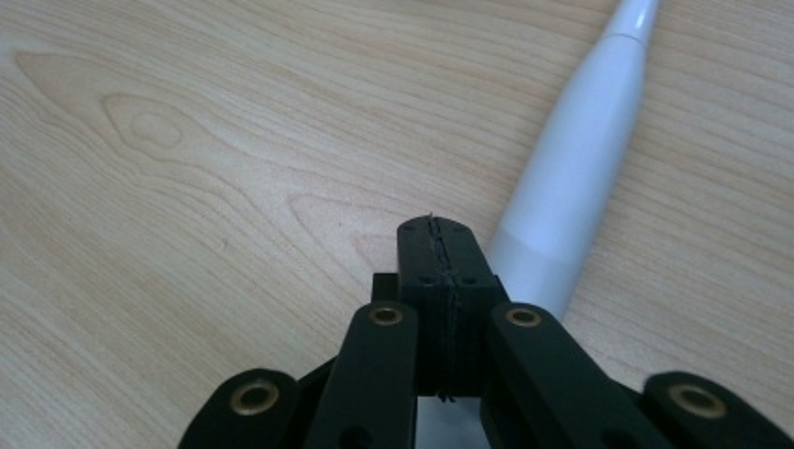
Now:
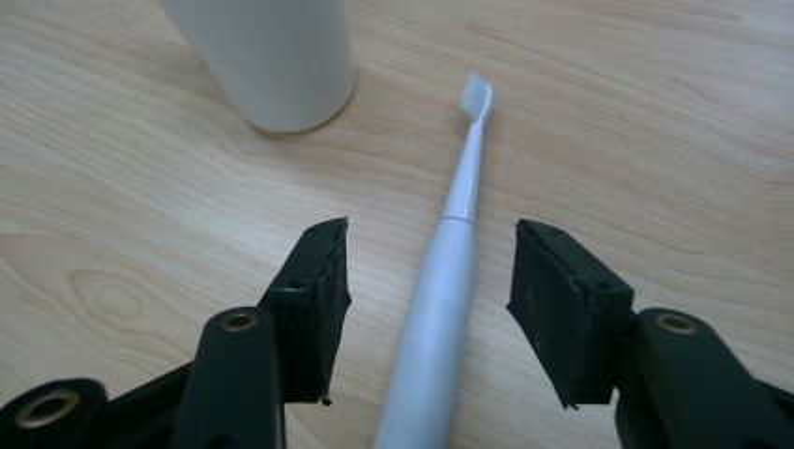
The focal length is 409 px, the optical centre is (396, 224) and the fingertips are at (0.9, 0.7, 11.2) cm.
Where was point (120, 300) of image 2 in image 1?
[159, 127]
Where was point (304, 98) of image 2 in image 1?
out of view
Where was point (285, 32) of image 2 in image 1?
out of view
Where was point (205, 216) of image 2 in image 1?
[263, 41]
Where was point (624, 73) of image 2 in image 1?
out of view
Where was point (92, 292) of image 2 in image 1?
[127, 117]
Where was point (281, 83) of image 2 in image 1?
out of view
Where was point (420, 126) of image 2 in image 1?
out of view
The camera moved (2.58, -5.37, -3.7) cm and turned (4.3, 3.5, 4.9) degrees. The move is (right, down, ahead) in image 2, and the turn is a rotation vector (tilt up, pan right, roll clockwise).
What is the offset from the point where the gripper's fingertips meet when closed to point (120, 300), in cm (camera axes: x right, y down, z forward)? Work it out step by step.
Same point in image 1: (159, 127)
Lens distortion: small
Corrected for the turn = (159, 127) rotated by (-4.3, -3.5, -4.9) degrees = (121, 178)
Disparity in y = 178 − 300 = -122 px
Pixels from centre = 178 − 224 = -46 px
Depth = (focal length × move down − pixels from centre × move ahead) ÷ disparity = (409 × (-5.37) − (-46) × (-3.7)) ÷ (-122) = (-2196.33 − 170.2) ÷ (-122) = -2366.53 ÷ (-122) = 19.4 cm
Right of the camera = (x − centre x) × depth ÷ focal length = (120 − 396) × 19.4 ÷ 409 = -13.1 cm
Down from the camera = (y − centre y) × depth ÷ focal length = (300 − 224) × 19.4 ÷ 409 = 3.6 cm
From the fingertips = (right, down, depth) − fingertips = (-13.1, 3.6, 19.4) − (0.9, 0.7, 11.2) = (-14.0, 2.9, 8.2) cm
Between the fingers? no
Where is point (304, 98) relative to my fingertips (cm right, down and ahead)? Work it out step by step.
Same point in image 1: out of view, so can't triangulate
Estimated depth ≈ 20.0 cm
Right of the camera = (x − centre x) × depth ÷ focal length = (304 − 396) × 20.0 ÷ 409 = -4.5 cm
Down from the camera = (y − centre y) × depth ÷ focal length = (98 − 224) × 20.0 ÷ 409 = -6.2 cm
From the fingertips = (right, down, depth) − fingertips = (-4.5, -6.2, 20.0) − (0.9, 0.7, 11.2) = (-5.4, -6.9, 8.8) cm
Between the fingers? no
